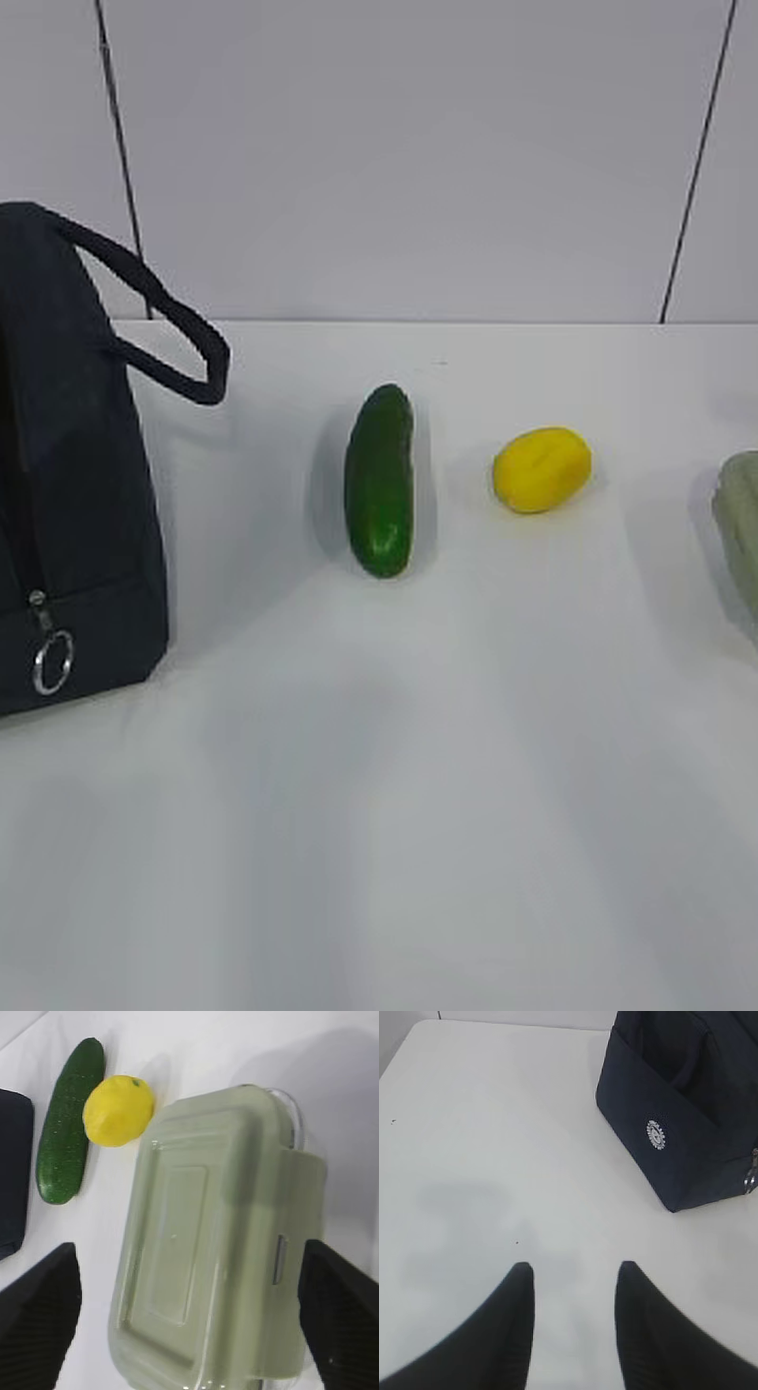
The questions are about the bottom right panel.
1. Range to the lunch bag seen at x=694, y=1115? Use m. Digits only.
0.311
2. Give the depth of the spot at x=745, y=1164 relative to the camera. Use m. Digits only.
0.332
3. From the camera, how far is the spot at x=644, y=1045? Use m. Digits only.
0.360
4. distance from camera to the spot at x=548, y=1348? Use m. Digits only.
0.277
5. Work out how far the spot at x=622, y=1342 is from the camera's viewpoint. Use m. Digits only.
0.108
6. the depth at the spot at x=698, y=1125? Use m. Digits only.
0.310
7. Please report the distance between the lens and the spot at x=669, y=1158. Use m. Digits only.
0.354
